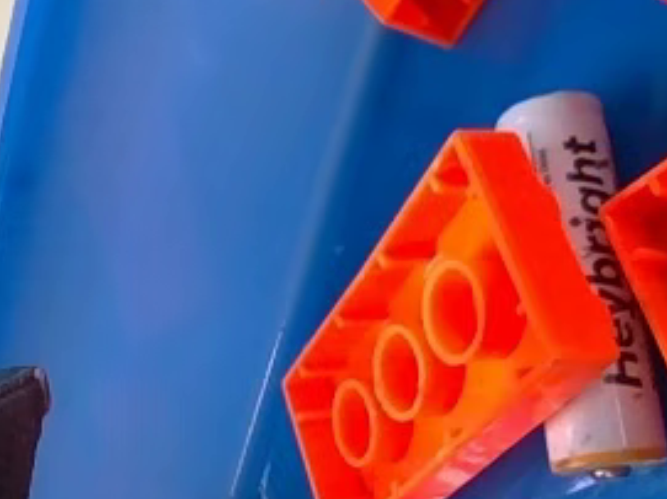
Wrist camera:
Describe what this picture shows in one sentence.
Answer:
Bright orange toy bricks and a white battery marked "Heybright" lie on a smooth blue surface, with a dark object at the left edge.
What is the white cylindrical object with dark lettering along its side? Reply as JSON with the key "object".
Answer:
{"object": "battery"}
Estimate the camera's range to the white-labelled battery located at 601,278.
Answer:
12.6 cm
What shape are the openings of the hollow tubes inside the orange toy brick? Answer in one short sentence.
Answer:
The openings are round.
